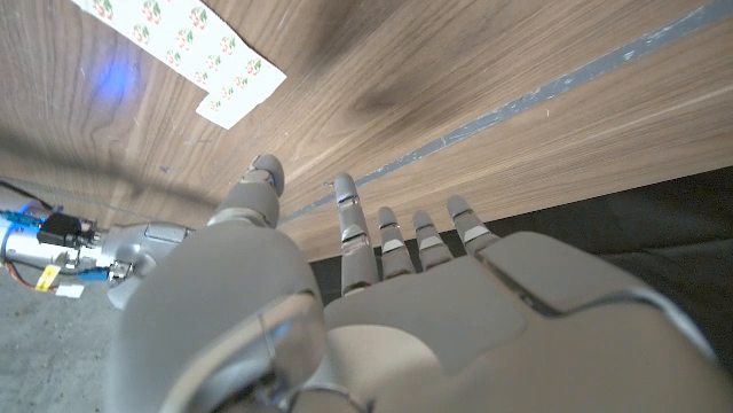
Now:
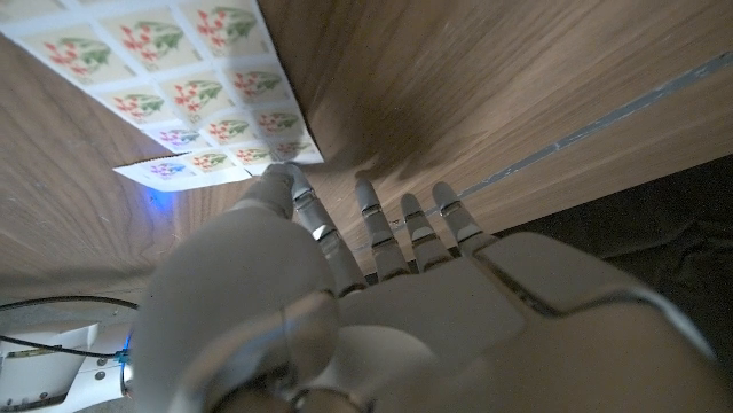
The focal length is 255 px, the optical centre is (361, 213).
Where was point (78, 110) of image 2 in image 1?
out of view
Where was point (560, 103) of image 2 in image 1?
[451, 51]
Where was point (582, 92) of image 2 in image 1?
[464, 46]
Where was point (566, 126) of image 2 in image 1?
[458, 80]
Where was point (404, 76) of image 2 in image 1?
out of view
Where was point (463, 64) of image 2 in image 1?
out of view
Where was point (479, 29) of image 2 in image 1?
out of view
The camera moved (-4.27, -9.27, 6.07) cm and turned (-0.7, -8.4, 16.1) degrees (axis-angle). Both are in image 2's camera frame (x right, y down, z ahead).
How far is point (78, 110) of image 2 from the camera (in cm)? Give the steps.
Same point in image 1: out of view, so can't triangulate
Depth ≈ 9.6 cm
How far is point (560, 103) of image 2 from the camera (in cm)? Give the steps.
Same point in image 1: (451, 51)
Lens distortion: small, but non-square pixels can throw off triangulation
Depth ≈ 14.3 cm
